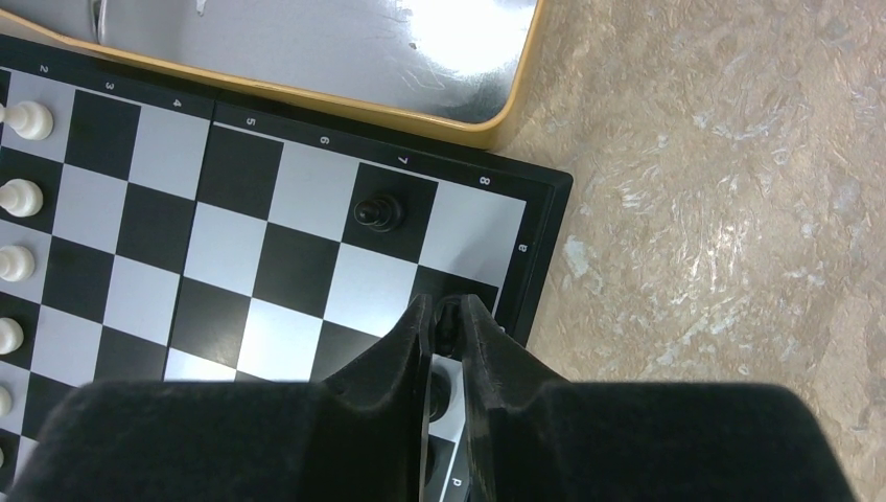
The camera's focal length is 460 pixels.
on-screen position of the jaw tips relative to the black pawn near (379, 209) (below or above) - Below.
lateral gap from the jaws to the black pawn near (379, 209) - 0.023 meters to the left.
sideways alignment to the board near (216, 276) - 0.094 meters to the left.
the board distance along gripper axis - 0.027 meters.
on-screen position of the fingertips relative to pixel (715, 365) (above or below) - Above.
